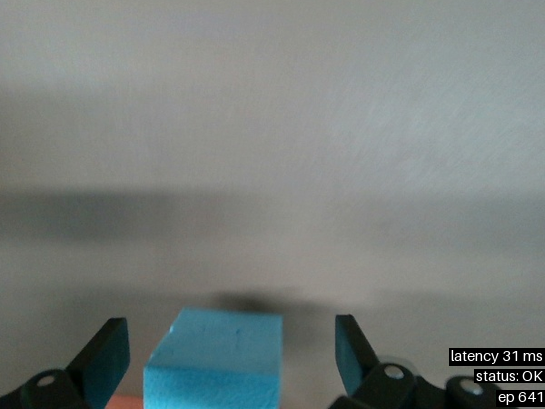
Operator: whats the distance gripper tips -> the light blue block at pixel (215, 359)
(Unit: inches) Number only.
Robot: 0.8
